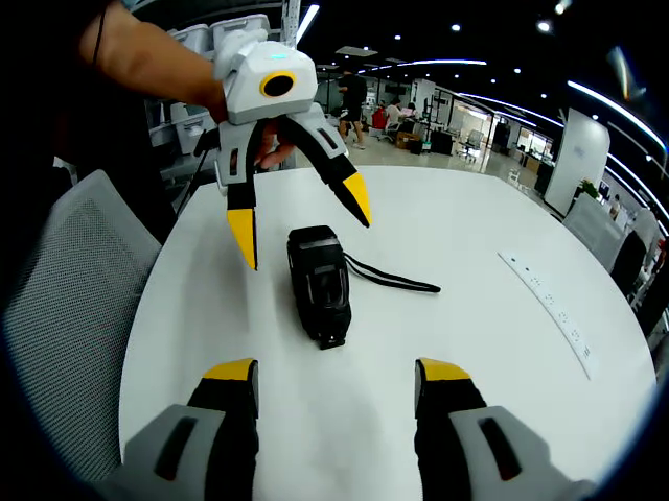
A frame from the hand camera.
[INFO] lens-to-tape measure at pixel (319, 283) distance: 18 cm
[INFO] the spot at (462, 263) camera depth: 30 cm
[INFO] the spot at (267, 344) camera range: 19 cm
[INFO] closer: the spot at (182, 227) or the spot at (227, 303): the spot at (227, 303)
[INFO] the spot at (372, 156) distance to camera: 352 cm
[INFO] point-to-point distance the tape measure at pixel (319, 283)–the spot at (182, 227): 34 cm
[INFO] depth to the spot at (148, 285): 23 cm
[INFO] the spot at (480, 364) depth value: 18 cm
